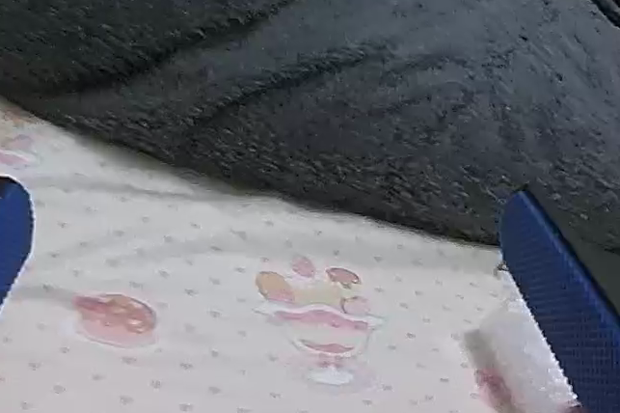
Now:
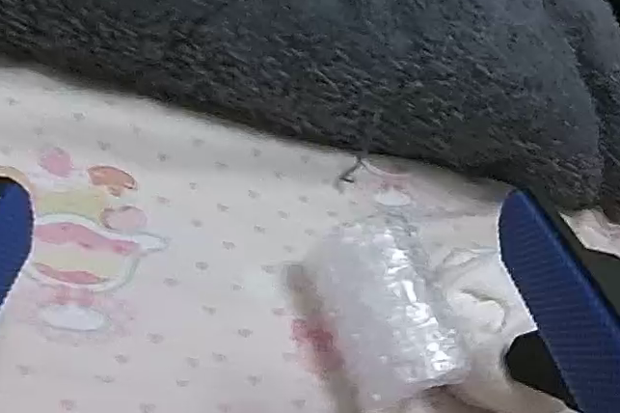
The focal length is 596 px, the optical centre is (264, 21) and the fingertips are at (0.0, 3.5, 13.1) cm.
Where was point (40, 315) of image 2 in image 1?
[309, 375]
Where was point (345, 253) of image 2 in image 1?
[511, 319]
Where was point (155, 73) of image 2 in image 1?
[370, 198]
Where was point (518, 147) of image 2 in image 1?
out of view
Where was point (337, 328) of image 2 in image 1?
[507, 373]
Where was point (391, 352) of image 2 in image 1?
[548, 383]
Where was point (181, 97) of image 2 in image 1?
[387, 214]
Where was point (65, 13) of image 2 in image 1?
[310, 157]
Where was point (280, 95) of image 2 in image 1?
[461, 210]
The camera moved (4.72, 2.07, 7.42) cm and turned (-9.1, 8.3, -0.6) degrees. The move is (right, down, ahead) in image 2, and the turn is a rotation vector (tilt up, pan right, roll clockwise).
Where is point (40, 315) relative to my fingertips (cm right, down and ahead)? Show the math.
In image 1: (309, 375)
Lens distortion: too large to triangulate
Depth: about 14.0 cm
Right of the camera: about -6.1 cm
Down from the camera: about 8.0 cm
From the fingertips = (right, down, depth) - fingertips = (-6.1, 8.0, 14.0) - (0.0, 3.5, 13.1) = (-6.1, 4.5, 0.9) cm
Is that point where the fingertips would close? no
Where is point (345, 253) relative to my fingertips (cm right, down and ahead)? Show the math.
In image 1: (511, 319)
Lens distortion: too large to triangulate
Depth: about 17.3 cm
Right of the camera: about 2.5 cm
Down from the camera: about 7.2 cm
From the fingertips = (right, down, depth) - fingertips = (2.5, 7.2, 17.3) - (0.0, 3.5, 13.1) = (2.5, 3.7, 4.2) cm
Is that point where the fingertips would close? no
